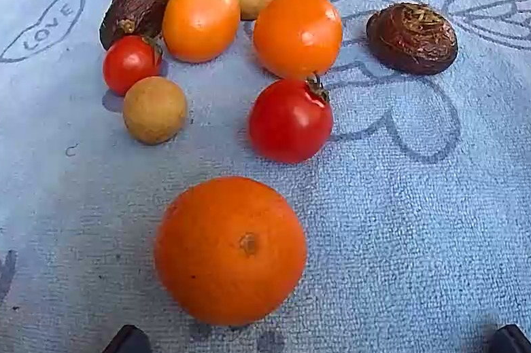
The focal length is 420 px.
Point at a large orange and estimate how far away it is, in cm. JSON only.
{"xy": [230, 249], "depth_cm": 9.3}
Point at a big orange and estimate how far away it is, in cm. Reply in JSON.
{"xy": [204, 7], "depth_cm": 16.0}
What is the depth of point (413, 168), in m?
0.139
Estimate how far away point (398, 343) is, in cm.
10.6
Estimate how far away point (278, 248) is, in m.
0.097
